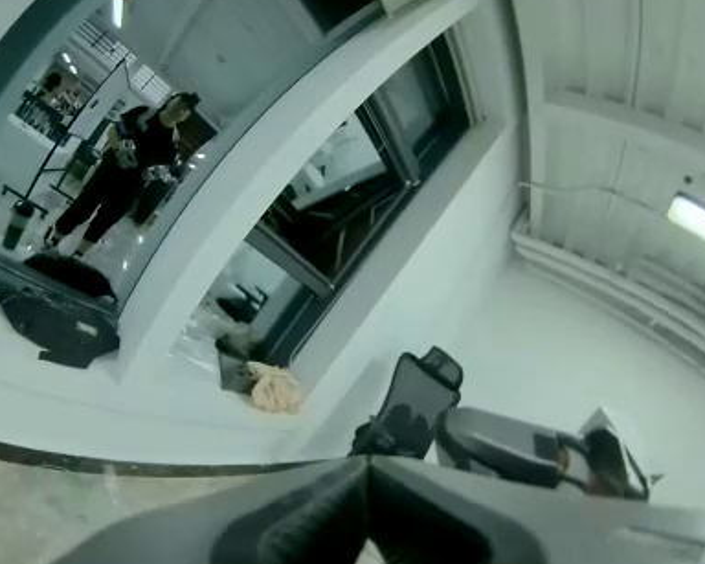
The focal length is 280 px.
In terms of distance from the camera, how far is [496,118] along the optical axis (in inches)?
57.83

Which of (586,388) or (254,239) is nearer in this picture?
(254,239)

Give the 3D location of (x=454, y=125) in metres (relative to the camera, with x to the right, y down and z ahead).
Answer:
(0.628, -0.994, 1.607)

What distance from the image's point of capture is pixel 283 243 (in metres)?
1.179

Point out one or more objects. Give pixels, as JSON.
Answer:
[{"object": "window", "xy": [72, 131]}]

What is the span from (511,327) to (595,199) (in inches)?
49.03

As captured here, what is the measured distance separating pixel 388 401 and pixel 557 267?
1.870 m

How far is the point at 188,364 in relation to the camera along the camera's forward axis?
3.063 feet

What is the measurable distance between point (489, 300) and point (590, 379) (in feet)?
3.657

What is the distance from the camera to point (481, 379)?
2.141 metres

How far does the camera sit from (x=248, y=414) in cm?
101.1

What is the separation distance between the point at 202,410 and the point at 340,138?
4.345 metres

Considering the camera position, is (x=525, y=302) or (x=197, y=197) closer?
(x=197, y=197)

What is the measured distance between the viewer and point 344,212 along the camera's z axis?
160.4cm

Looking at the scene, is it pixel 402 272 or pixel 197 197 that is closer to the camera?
pixel 197 197

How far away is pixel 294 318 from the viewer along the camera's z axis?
145.6 centimetres

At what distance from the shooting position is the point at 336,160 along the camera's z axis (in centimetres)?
424.4

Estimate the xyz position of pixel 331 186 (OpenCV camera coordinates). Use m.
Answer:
(-0.135, -0.621, 1.777)
